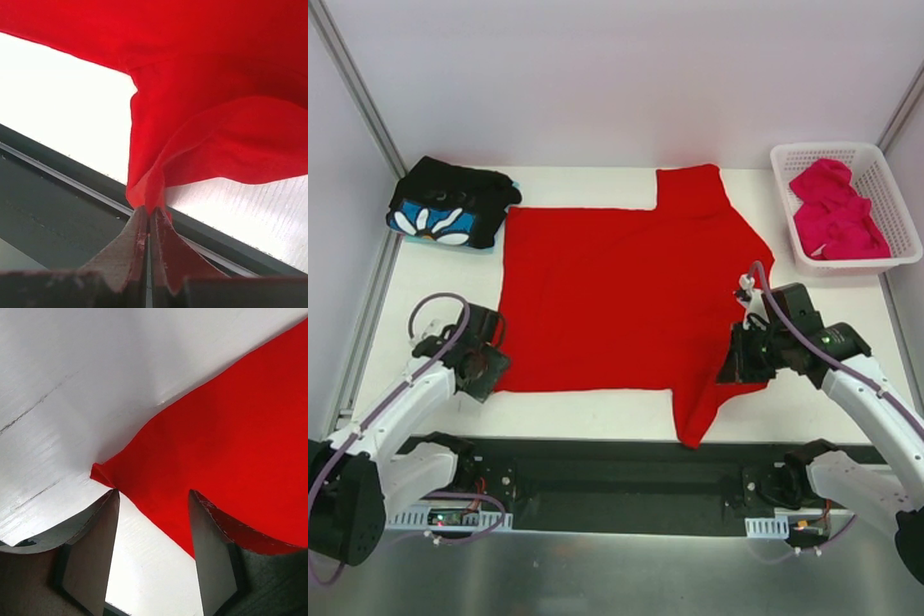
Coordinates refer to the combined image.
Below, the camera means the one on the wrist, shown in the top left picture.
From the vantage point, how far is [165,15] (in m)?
0.220

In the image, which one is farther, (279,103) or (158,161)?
(158,161)

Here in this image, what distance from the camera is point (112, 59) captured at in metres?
0.250

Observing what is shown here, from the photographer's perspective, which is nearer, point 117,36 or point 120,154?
point 117,36

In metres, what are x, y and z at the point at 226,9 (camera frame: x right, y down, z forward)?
(0.044, -0.086, 0.201)

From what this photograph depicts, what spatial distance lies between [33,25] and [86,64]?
57 mm

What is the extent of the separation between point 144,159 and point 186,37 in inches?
3.68

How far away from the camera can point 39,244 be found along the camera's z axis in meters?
0.383

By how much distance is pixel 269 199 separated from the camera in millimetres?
236

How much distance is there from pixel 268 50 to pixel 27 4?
0.633 feet

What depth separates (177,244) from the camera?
9.6 cm

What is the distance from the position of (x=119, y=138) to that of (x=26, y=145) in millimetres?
123

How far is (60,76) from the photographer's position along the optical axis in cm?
28.4

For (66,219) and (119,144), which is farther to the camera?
(66,219)

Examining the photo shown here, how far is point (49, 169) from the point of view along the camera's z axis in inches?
13.48

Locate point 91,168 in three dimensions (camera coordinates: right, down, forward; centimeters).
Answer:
(-6.0, 1.4, 31.0)

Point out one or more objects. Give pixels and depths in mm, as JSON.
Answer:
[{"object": "red shirt", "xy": [260, 54], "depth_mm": 200}]

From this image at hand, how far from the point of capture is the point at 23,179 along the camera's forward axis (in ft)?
1.172
